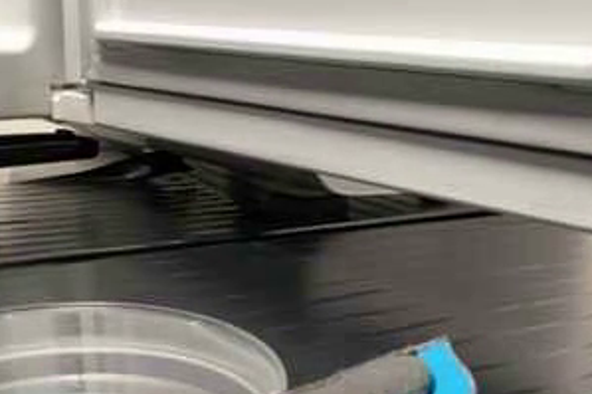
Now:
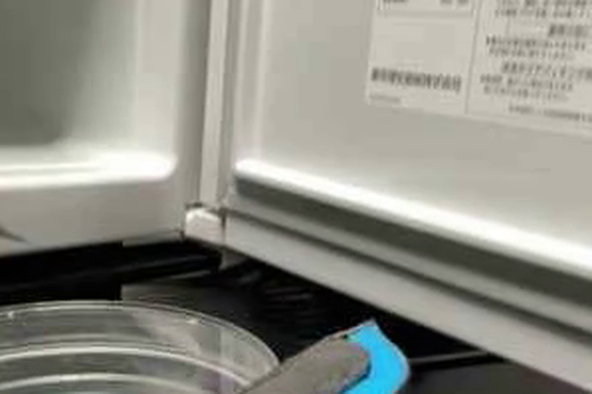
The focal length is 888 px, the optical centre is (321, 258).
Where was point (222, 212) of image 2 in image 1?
[90, 87]
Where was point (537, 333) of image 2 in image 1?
[412, 149]
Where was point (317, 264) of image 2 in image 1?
[188, 121]
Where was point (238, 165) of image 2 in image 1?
[98, 26]
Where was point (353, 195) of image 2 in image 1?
[215, 32]
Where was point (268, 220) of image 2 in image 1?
[134, 83]
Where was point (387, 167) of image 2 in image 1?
out of view
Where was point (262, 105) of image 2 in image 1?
out of view
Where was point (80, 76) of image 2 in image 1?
out of view
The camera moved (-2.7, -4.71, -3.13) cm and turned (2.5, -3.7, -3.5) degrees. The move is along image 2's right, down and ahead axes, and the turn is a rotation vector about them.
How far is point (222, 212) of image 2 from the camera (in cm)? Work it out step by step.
Same point in image 1: (90, 87)
Lens distortion: small
Without the rotation = (90, 87) rotated by (-2.5, 3.7, 3.5) degrees = (161, 117)
Parallax in y = 117 − 212 = -95 px
Pixels from centre = 117 − 258 = -141 px
Depth = (focal length × move down − pixels from centre × move ahead) ÷ parallax = (888 × (-4.71) − (-141) × (-3.13)) ÷ (-95) = (-4182.48 − 441.33) ÷ (-95) = -4623.81 ÷ (-95) = 48.7 cm
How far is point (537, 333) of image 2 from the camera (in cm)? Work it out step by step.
Same point in image 1: (412, 149)
Lens distortion: small
Without the rotation = (412, 149) rotated by (-2.5, 3.7, 3.5) degrees = (475, 195)
Parallax in y = 195 − 333 = -138 px
Pixels from centre = 195 − 258 = -63 px
Depth = (focal length × move down − pixels from centre × move ahead) ÷ parallax = (888 × (-4.71) − (-63) × (-3.13)) ÷ (-138) = (-4182.48 − 197.19) ÷ (-138) = -4379.67 ÷ (-138) = 31.7 cm
